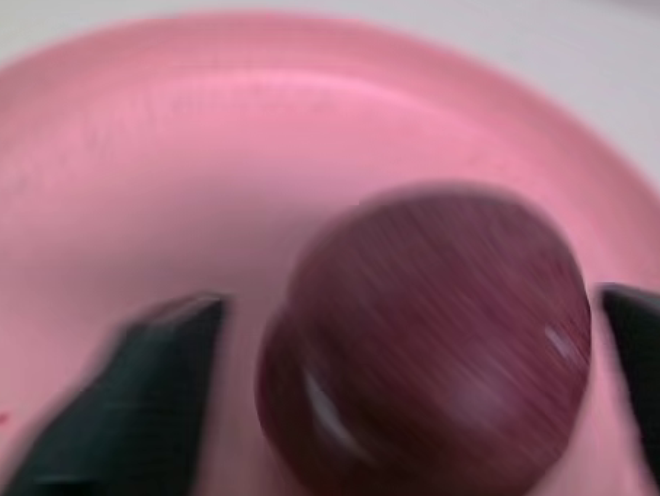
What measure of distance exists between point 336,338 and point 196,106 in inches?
4.41

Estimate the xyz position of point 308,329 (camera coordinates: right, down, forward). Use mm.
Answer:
(-3, 13, 92)

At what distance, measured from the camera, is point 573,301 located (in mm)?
93

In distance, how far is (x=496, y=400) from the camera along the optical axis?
0.080 meters

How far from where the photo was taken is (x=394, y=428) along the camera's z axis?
8.2cm

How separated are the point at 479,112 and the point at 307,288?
0.110 m

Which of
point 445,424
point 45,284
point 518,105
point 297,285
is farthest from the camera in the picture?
point 518,105

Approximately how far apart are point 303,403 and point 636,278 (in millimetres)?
102

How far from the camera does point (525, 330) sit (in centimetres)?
8.5

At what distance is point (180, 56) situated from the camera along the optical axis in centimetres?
17.9

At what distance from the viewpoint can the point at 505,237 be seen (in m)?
0.093

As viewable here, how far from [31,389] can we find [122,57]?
10.0 cm

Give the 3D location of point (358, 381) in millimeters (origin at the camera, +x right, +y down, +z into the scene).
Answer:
(4, 20, 84)

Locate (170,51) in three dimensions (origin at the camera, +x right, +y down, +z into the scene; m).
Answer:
(-0.048, -0.059, 0.178)

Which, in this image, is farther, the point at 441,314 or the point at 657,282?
the point at 657,282

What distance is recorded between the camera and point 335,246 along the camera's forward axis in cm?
9.9

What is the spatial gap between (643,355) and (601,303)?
0.015 meters

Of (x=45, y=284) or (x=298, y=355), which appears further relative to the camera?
(x=45, y=284)

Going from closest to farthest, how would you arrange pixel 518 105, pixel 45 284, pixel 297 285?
pixel 297 285 < pixel 45 284 < pixel 518 105

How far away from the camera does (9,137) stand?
0.502ft

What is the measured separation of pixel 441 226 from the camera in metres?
0.094
